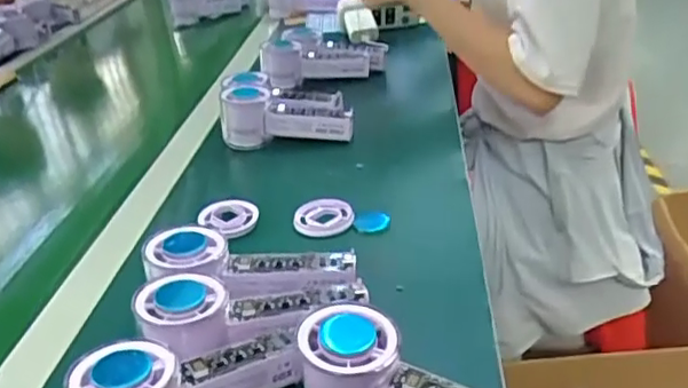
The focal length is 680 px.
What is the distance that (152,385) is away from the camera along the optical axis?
1.202 ft

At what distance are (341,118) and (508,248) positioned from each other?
1.132 feet

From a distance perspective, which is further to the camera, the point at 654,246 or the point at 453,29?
the point at 654,246

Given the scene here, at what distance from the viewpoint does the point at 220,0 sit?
1.341m

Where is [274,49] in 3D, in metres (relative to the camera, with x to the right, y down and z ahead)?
(-0.091, -0.189, 0.893)

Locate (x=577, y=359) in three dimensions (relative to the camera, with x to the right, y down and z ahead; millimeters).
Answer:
(333, 236, 973)

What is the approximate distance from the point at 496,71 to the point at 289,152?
0.280 metres

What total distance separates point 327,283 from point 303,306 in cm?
4.1

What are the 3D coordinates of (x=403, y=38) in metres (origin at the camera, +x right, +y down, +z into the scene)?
(0.095, -0.249, 1.090)

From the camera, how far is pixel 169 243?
0.478 meters

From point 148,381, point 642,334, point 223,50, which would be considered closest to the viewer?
point 148,381

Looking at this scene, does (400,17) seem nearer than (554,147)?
No

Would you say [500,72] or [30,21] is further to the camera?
[30,21]

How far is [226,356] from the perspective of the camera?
407mm

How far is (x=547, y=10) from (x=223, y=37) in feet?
2.629

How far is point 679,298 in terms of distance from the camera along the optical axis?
1223 mm

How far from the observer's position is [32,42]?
1.255 meters

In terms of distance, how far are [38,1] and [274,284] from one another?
113.3cm

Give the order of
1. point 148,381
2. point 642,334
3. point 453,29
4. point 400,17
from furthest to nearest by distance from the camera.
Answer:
point 642,334, point 400,17, point 453,29, point 148,381

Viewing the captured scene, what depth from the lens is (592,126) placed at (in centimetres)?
93.7

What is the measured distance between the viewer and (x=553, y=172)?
937 millimetres

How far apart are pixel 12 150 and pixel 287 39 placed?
121.6 centimetres

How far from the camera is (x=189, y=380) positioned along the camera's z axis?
0.390 m
